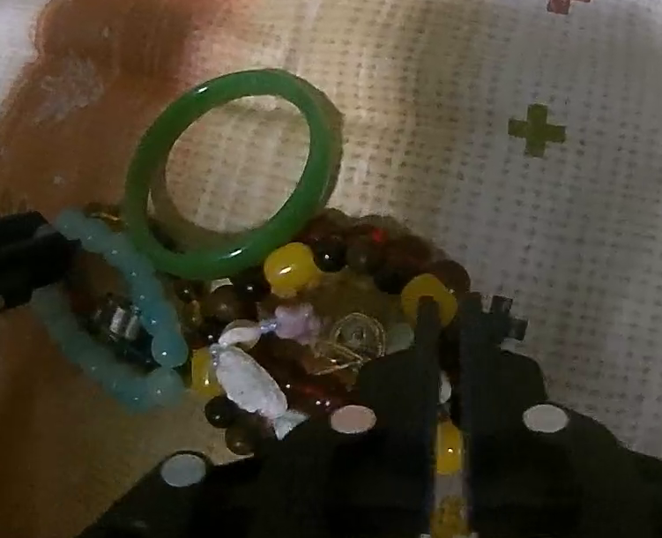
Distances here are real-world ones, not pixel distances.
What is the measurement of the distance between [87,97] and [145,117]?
36 mm

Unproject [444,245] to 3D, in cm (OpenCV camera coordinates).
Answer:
(3.1, -0.6, 14.5)

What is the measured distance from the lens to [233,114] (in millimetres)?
177

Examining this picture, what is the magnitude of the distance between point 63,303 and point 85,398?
3.5 centimetres

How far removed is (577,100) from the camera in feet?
0.452

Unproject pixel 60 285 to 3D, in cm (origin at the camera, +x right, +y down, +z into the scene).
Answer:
(-10.1, 0.9, 18.4)

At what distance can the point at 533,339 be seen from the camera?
0.132m

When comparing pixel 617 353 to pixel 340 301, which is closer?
pixel 617 353

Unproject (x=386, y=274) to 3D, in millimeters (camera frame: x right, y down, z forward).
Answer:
(15, 1, 143)

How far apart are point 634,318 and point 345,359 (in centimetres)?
7.7

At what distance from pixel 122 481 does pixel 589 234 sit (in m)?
0.163

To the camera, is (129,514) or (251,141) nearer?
(129,514)

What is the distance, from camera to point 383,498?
0.073m

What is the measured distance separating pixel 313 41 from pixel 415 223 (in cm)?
7.4

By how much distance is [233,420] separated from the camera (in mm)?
151

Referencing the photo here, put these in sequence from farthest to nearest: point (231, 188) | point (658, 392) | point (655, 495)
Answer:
point (231, 188) > point (658, 392) > point (655, 495)

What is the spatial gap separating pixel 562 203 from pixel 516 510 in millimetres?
93

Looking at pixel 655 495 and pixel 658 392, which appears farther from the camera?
pixel 658 392

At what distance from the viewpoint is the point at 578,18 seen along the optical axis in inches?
5.65

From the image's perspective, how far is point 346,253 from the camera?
0.147m

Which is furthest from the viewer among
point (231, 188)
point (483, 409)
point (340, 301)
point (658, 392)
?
point (231, 188)

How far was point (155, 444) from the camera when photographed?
16.1cm

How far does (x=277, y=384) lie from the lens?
0.476ft
